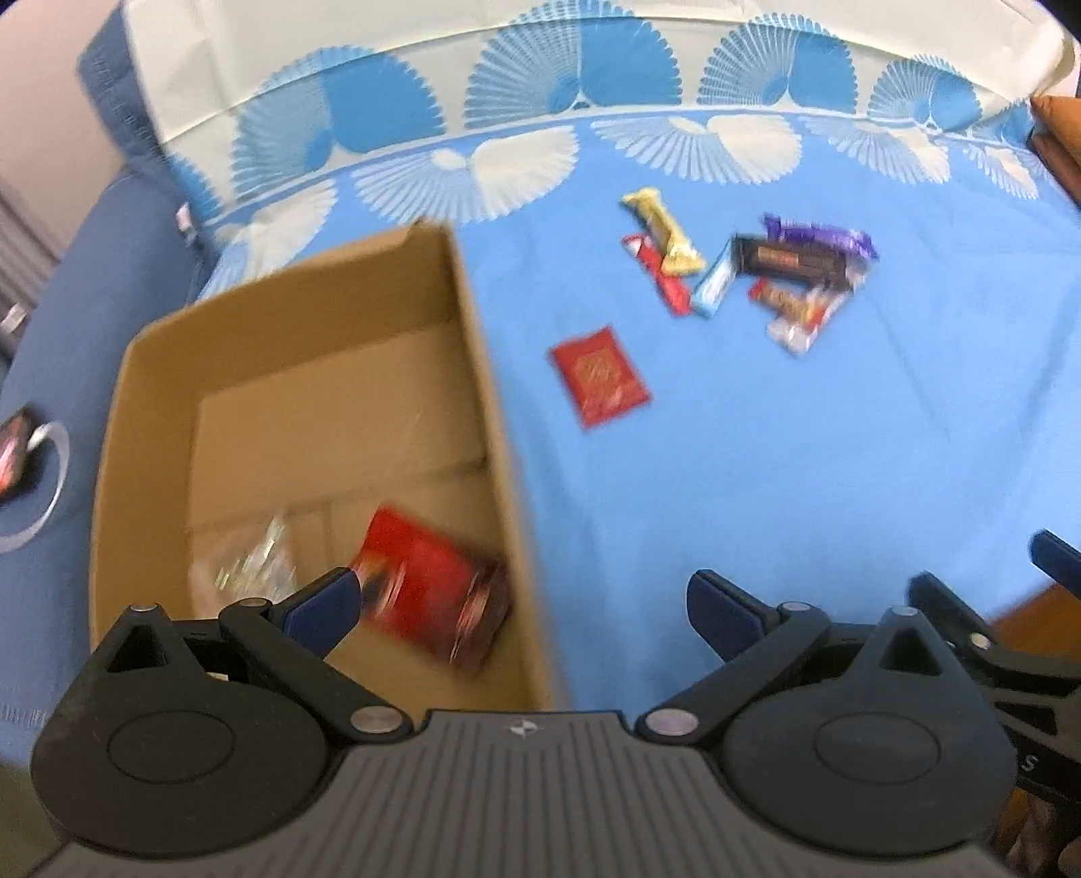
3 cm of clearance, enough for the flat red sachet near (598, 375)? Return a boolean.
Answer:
false
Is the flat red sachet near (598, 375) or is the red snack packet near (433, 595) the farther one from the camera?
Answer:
flat red sachet
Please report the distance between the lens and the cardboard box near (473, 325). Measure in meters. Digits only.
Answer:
0.264
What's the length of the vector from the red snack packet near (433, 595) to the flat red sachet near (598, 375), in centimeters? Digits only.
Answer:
20.2
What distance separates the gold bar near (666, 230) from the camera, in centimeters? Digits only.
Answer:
40.8
